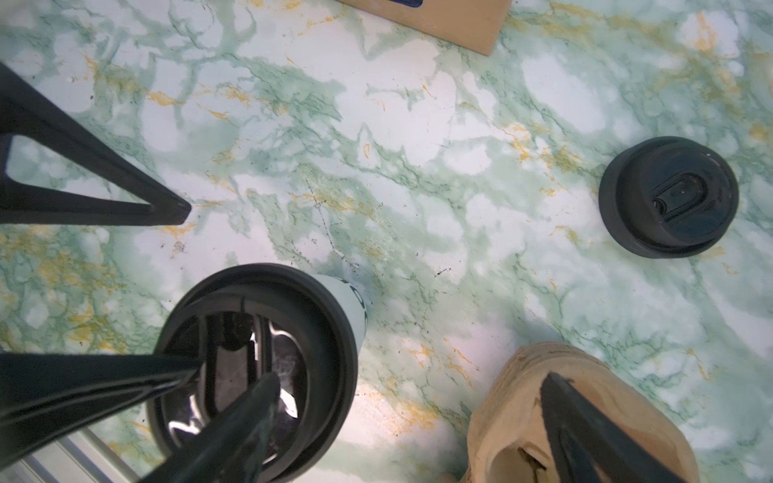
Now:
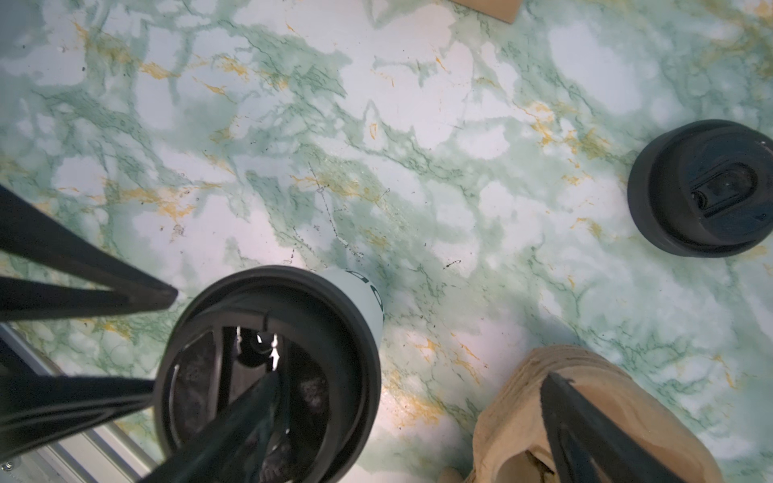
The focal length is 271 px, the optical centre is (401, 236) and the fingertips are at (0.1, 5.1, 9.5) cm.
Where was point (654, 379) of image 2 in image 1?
[634, 375]
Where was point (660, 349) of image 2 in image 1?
[638, 345]
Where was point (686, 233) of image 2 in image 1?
[651, 237]
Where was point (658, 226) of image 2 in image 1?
[627, 231]
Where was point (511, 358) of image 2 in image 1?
[501, 359]
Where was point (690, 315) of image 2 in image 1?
[663, 313]
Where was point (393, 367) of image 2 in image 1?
[389, 373]
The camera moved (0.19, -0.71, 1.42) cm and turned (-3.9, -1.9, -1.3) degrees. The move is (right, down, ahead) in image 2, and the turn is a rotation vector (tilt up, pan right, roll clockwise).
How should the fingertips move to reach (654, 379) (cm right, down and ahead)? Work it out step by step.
Match in image 1: (634, 375)
Lens distortion: small
Corrected for the turn = (634, 375) rotated by (3.9, 1.9, 1.3) degrees = (639, 361)
Shift in y = 361 - 379 = -18 px
Pixels from centre = 361 - 236 = 125 px
Depth = (focal length × move down - pixels from centre × move ahead) / shift = (271 × (-0.71) - 125 × 1.42) / (-18) = (-192.41 - 177.5) / (-18) = -369.91 / (-18) = 20.6 cm
Right of the camera ≈ 19.2 cm
Down from the camera ≈ 10.2 cm
Offset = (right, down, depth) - fingertips = (19.2, 10.2, 20.6) - (0.1, 5.1, 9.5) = (19.1, 5.1, 11.1) cm
Would the fingertips close on that exact spot? no
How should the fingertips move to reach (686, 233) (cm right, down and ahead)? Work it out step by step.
Match in image 1: (651, 237)
Lens distortion: small
Corrected for the turn = (651, 237) rotated by (3.9, 1.9, 1.3) degrees = (669, 224)
Shift in x = 669 - 686 = -17 px
Pixels from centre = 669 - 401 = 268 px
Depth = (focal length × move right - pixels from centre × move ahead) / shift = (271 × 0.19 - 268 × 1.42) / (-17) = (51.49 - 380.56) / (-17) = -329.07 / (-17) = 19.4 cm
Right of the camera = (x - centre x) × depth / focal length = (686 - 401) × 19.4 / 271 = 20.4 cm
Down from the camera = (y - centre y) × depth / focal length = (233 - 236) × 19.4 / 271 = -0.2 cm
Offset = (right, down, depth) - fingertips = (20.4, -0.2, 19.4) - (0.1, 5.1, 9.5) = (20.3, -5.3, 9.9) cm
Would the fingertips close on that exact spot? no
